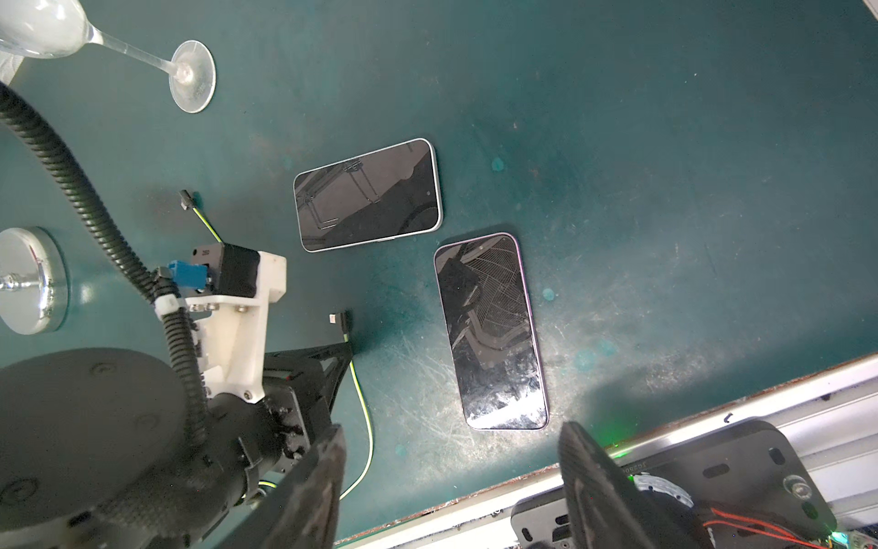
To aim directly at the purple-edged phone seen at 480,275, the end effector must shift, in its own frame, down.
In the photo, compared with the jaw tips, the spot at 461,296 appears higher.
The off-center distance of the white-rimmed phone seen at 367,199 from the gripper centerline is 2.9 in to the left.
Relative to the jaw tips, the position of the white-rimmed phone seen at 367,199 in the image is higher.
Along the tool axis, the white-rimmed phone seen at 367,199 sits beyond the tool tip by 8.3 in.
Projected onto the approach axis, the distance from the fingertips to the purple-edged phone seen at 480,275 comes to 6.3 in.
